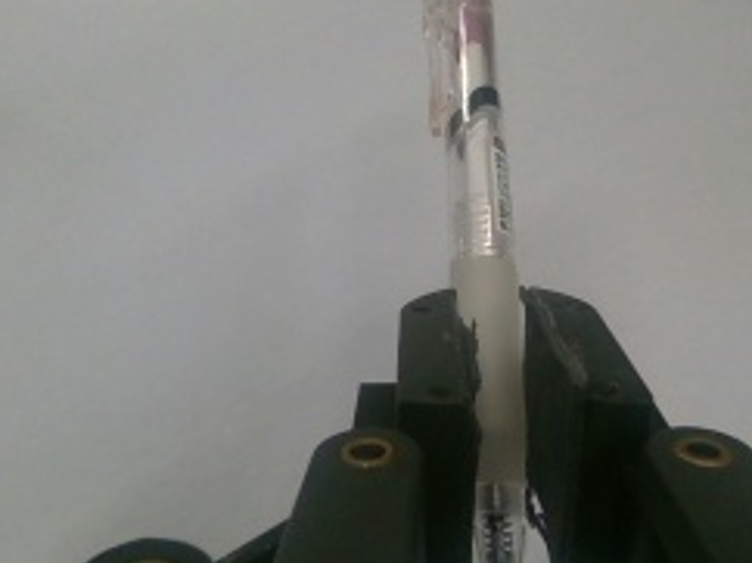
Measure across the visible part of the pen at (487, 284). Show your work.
True span ≈ 1.0 cm
Edge pixels: (453, 288), (518, 282)
Apparent span = √((518 - 453)² + (288 - 282)²) = 65 px
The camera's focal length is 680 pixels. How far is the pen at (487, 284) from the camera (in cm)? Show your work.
Depth = focal length × true span / apparent span = 680 × 1.0 / 65 = 10.5 cm
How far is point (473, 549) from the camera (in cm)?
9.1
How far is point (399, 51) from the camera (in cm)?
28.9
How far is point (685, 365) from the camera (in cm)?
19.2
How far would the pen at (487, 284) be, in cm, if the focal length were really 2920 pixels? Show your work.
Depth = focal length × true span / apparent span = 2920 × 1.0 / 65 = 44.9 cm
